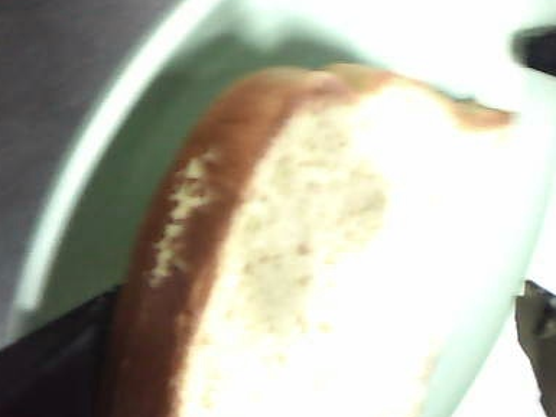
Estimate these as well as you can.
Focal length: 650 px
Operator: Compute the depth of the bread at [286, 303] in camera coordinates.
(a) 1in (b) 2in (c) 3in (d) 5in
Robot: d
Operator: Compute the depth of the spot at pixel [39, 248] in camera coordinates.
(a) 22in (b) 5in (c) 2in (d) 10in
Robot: b
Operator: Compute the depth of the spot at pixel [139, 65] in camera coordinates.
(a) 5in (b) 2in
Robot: a
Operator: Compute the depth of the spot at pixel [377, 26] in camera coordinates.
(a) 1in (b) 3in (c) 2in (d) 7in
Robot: d
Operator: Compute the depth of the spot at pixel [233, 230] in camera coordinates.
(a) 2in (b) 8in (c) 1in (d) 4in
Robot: d
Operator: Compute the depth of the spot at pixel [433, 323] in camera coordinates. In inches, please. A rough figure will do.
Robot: 6in
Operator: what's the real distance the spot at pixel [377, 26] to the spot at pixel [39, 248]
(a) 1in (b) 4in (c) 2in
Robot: b
